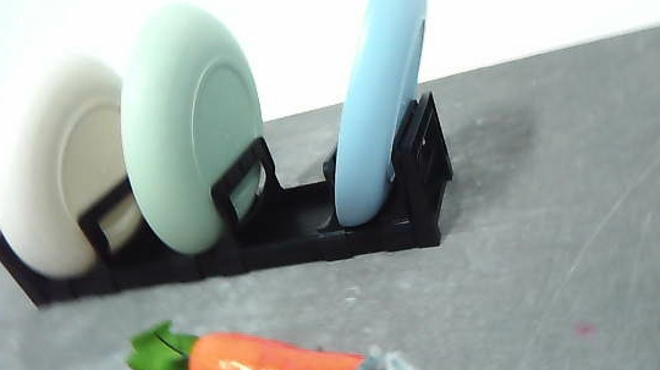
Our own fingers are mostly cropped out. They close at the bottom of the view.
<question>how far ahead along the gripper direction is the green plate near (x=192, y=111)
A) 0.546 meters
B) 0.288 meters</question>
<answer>B</answer>
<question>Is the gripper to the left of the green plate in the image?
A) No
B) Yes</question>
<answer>A</answer>
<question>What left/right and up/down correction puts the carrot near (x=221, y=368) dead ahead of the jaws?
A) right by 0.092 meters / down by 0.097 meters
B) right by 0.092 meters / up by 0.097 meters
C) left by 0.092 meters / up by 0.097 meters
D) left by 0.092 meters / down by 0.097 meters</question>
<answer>D</answer>
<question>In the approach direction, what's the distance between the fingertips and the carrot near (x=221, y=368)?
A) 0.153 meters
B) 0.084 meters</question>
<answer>A</answer>
